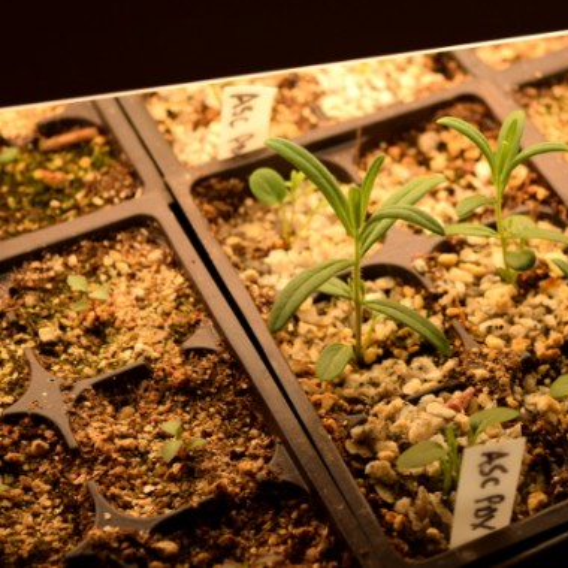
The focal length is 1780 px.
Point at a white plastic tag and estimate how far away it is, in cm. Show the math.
Pixel: (486, 489)
Edges: (459, 544), (507, 440)
Apparent size = sqrt((507 - 459)**2 + (544 - 440)**2) = 115 px
Real size ~ 3.4 cm
Distance from the camera = focal length * real size / apparent size = 1780 * 3.4 / 115 = 52.6 cm
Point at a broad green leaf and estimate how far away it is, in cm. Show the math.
Pixel: (314, 175)
Edges: (278, 138), (352, 223)
Apparent size = sqrt((352 - 278)**2 + (223 - 138)**2) = 113 px
Real size ~ 3.5 cm
Distance from the camera = focal length * real size / apparent size = 1780 * 3.5 / 113 = 55.1 cm
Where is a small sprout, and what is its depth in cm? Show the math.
Pixel: (362, 242)
Edges: (356, 362), (374, 159)
Apparent size = sqrt((374 - 356)**2 + (362 - 159)**2) = 204 px
Real size ~ 6.4 cm
Distance from the camera = focal length * real size / apparent size = 1780 * 6.4 / 204 = 55.8 cm
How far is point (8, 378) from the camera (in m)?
0.576
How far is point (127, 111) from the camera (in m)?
0.645
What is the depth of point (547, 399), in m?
0.570
